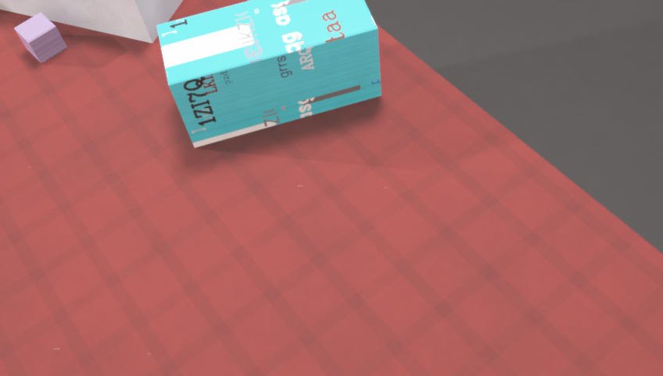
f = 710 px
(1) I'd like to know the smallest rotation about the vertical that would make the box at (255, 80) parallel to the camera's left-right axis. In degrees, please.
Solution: 16
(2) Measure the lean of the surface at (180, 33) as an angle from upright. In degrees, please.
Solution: 90
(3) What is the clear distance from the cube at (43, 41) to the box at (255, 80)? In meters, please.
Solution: 0.102
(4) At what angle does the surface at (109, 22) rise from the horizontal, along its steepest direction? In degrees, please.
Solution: 90
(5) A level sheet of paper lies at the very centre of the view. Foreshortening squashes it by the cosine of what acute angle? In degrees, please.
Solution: 35
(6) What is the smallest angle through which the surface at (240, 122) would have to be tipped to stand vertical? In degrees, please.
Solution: 0
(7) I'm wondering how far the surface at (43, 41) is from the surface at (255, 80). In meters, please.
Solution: 0.179
